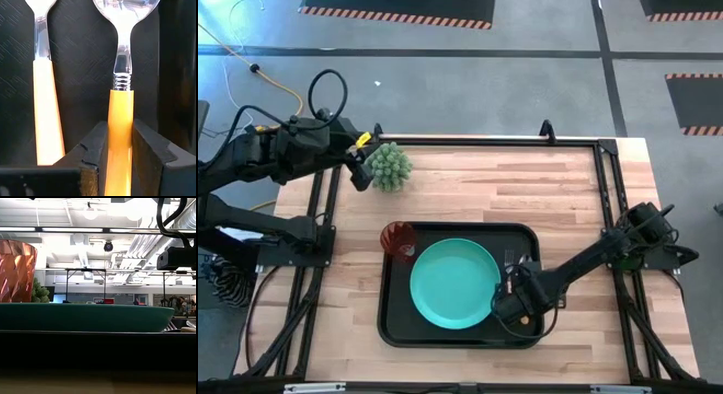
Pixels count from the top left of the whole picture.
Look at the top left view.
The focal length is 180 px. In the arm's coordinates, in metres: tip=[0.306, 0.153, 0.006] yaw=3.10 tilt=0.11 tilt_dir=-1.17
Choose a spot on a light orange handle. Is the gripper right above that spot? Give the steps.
Light orange handle: at (46, 102)
Spot straight below the gripper: (120, 127)
Error right in the picture ~ -0.044 m
Error up in the picture ~ 0.016 m
Picture right, in the arm's axes = (cos(yaw), sin(yaw)) = (cos(3.10), sin(3.10)) = (-0.999, 0.042)
Picture up, in the arm's axes = (-sin(yaw), cos(yaw)) = (-0.042, -0.999)
Move = error right * picture right + error up * picture up = -0.044 * (-0.999, 0.042) + 0.016 * (-0.042, -0.999) = (0.043, -0.018) m
Target = tip + move = (0.306, 0.153) + (0.043, -0.018) = (0.349, 0.135) m
Distance to move = sqrt(0.043**2 + (-0.018)**2) = 0.047 m
Lined up (within 0.02 m)? 0.047 >= 0.02, so no
